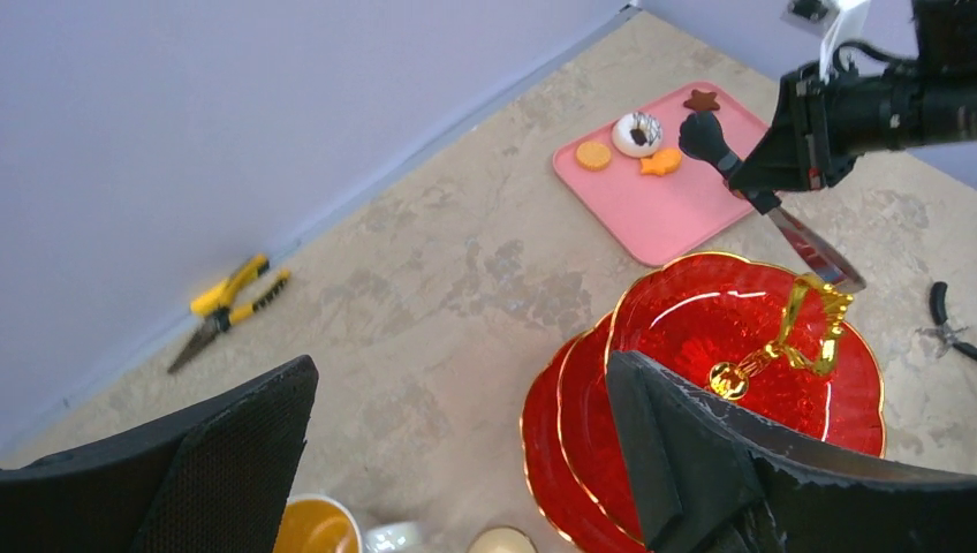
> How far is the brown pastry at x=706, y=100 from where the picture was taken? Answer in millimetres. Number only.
731
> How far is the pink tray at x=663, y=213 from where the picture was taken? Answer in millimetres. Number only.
638
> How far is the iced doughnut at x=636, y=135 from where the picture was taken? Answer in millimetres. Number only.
671
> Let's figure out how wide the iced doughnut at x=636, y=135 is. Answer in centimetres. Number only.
6.6
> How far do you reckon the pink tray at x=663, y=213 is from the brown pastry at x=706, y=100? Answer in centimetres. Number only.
22.6
